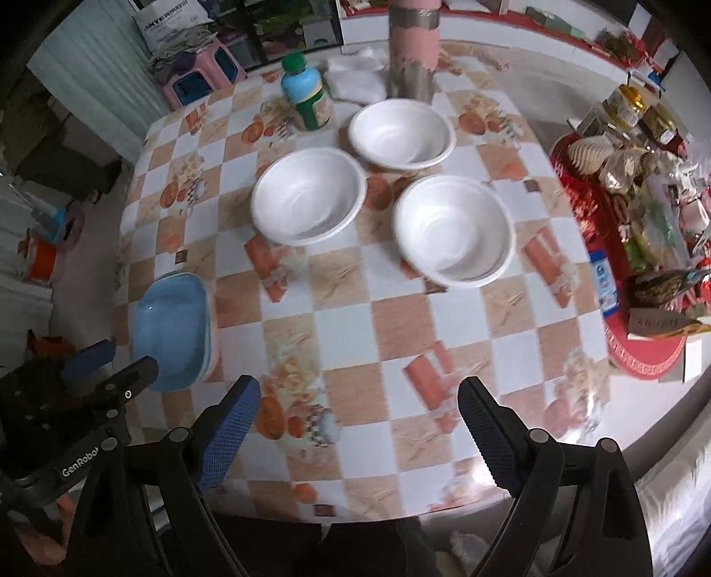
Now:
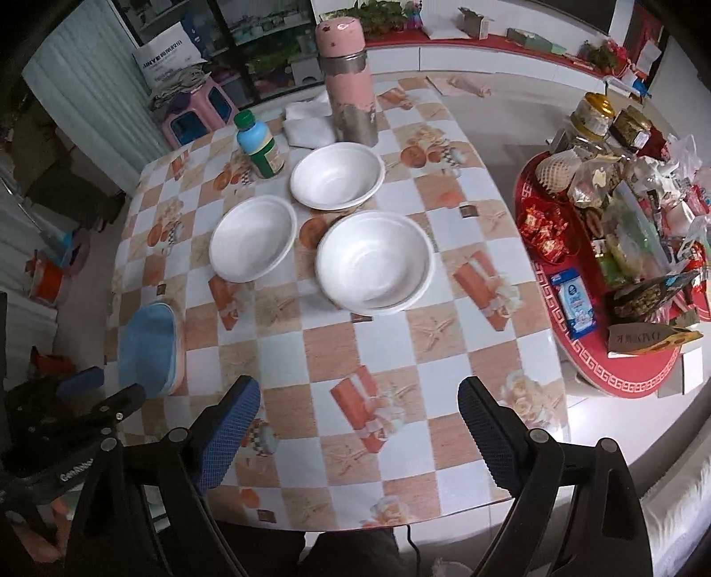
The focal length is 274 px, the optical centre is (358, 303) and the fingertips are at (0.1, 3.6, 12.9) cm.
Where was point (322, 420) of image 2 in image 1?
[394, 402]
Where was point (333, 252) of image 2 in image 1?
[411, 215]
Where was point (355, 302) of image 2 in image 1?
[435, 271]
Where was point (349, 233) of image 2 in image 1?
[425, 195]
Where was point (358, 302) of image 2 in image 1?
[434, 271]
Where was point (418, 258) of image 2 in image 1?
[496, 229]
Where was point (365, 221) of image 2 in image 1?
[443, 184]
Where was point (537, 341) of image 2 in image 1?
[593, 319]
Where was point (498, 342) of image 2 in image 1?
[562, 319]
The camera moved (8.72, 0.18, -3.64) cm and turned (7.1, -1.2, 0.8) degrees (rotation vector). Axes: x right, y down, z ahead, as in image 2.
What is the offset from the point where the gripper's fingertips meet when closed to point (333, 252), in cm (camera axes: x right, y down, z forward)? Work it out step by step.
Same point in image 1: (411, 215)
Lens distortion: small
Without the rotation = (411, 215) rotated by (-7.1, 1.2, -0.8) degrees = (414, 250)
Shift in x = 414 - 333 = 81 px
Pixels from centre = 414 - 358 = 56 px
Depth = (focal length * move right - pixels from centre * move ahead) / shift = (274 * 8.72 - 56 * (-3.64)) / 81 = (2389.28 - (-203.84)) / 81 = 2593.12 / 81 = 32.0 cm
Right of the camera = (x - centre x) * depth / focal length = (333 - 358) * 32.0 / 274 = -2.9 cm
Down from the camera = (y - centre y) * depth / focal length = (252 - 303) * 32.0 / 274 = -6.0 cm
Offset = (right, down, depth) - fingertips = (-2.9, -6.0, 32.0) - (0.1, 3.6, 12.9) = (-3.0, -9.6, 19.1) cm
Would closing now pinch that exact spot? no
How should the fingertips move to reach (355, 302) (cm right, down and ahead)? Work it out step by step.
Same point in image 1: (435, 271)
Lens distortion: small
Without the rotation = (435, 271) rotated by (-7.1, 1.2, -0.8) degrees = (440, 304)
Shift in x = 440 - 355 = 85 px
Pixels from centre = 440 - 358 = 82 px
Depth = (focal length * move right - pixels from centre * move ahead) / shift = (274 * 8.72 - 82 * (-3.64)) / 85 = (2389.28 - (-298.48)) / 85 = 2687.76 / 85 = 31.6 cm
Right of the camera = (x - centre x) * depth / focal length = (355 - 358) * 31.6 / 274 = -0.3 cm
Down from the camera = (y - centre y) * depth / focal length = (302 - 303) * 31.6 / 274 = -0.1 cm
Offset = (right, down, depth) - fingertips = (-0.3, -0.1, 31.6) - (0.1, 3.6, 12.9) = (-0.4, -3.7, 18.7) cm
Would closing now pinch that exact spot? no
